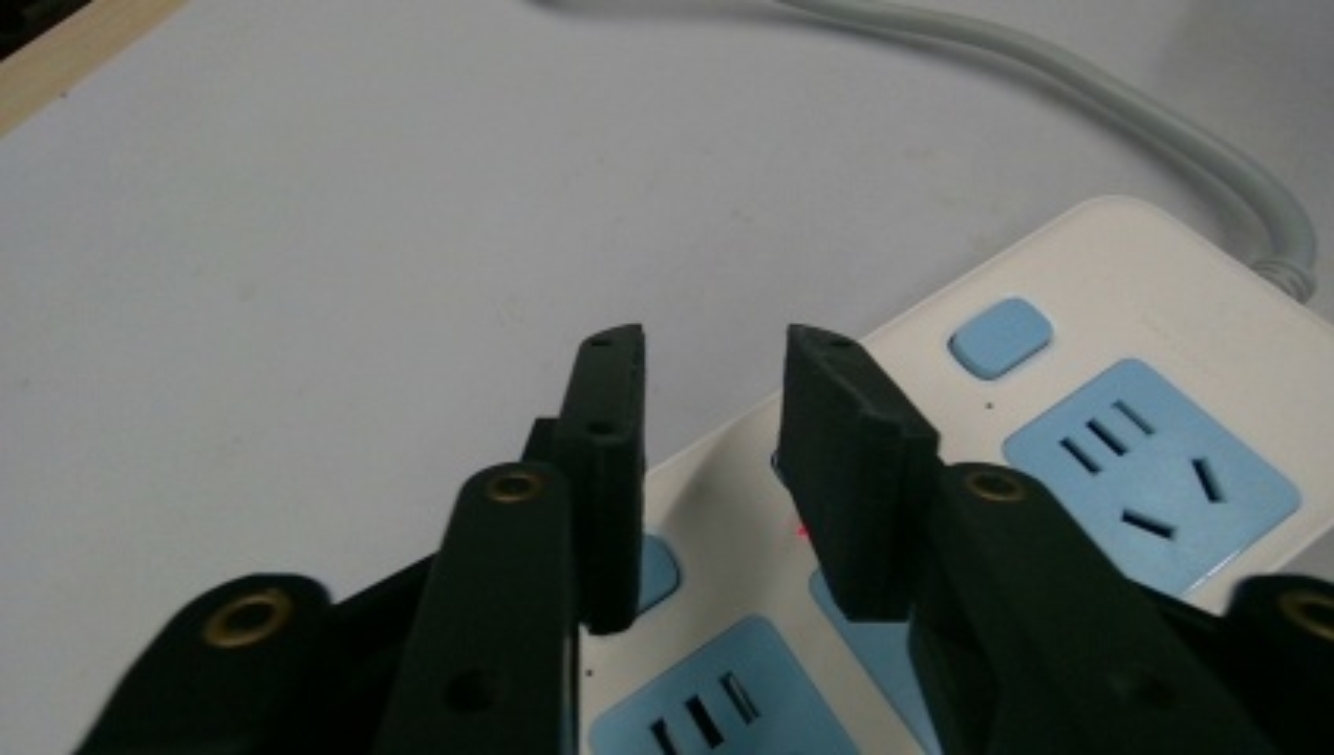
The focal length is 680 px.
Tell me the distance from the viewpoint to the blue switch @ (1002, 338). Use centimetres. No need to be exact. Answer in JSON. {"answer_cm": 12}
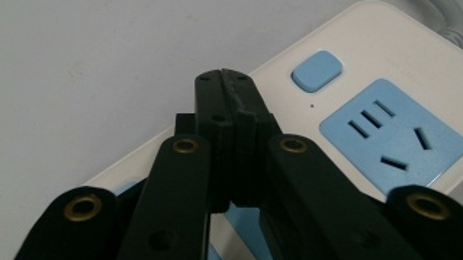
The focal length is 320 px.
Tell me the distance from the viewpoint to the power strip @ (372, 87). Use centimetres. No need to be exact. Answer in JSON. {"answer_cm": 11}
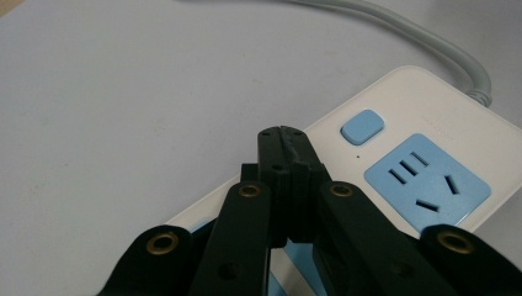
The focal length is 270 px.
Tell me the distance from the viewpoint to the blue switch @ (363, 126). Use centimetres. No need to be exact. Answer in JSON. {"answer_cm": 11}
